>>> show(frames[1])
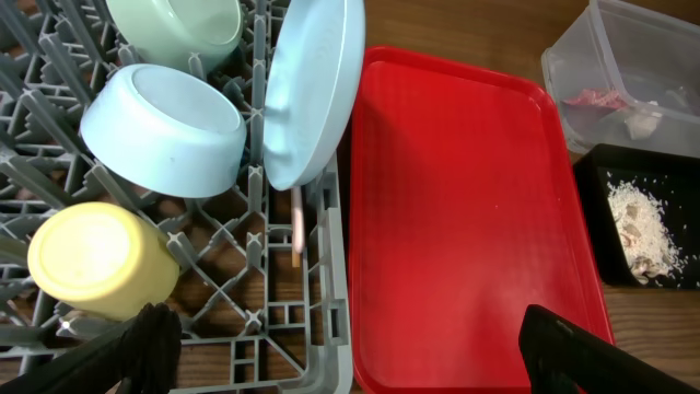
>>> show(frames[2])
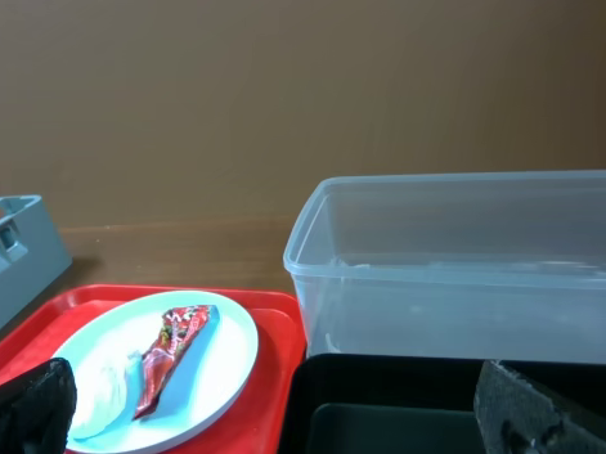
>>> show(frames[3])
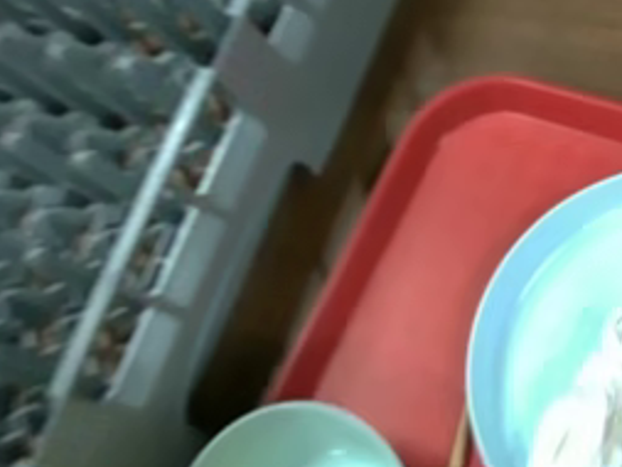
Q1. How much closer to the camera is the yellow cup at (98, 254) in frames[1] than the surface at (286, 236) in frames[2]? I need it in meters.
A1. 0.370 m

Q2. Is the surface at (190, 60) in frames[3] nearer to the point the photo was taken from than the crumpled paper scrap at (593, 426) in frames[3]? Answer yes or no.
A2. no

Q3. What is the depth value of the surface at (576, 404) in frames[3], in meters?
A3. 0.330 m

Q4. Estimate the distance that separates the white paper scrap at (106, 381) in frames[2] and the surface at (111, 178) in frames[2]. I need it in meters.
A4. 0.401 m

